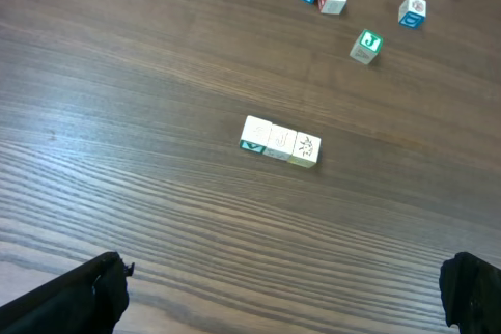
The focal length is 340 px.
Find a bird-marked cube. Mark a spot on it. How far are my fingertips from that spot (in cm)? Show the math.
Where the fingertips would meet: pixel (287, 270), depth ≈ 9.5 cm
Bird-marked cube: pixel (412, 11), depth ≈ 49.8 cm
Forward = object depth - fingertip depth = 49.8 - 9.5 = 40.3 cm
Right of the fingertips ≈ 18.1 cm
Down from the fingertips ≈ -24.1 cm
Straight-line distance = √(forward² + right² + down²) = √(40.3² + 18.1² + (-24.1)²) = 50.3 cm
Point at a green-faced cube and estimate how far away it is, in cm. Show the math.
Position in the image: (255, 133)
Edge pixels: (251, 150), (259, 119)
Apparent size = √((259 - 251)² + (150 - 119)²) = 32 px
Real size ≈ 3.7 cm
Depth = focal length · real size / apparent size = 340 · 3.7 / 32 = 39.3 cm
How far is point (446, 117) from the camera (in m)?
0.49
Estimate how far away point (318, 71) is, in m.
0.46
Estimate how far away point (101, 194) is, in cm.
34.8
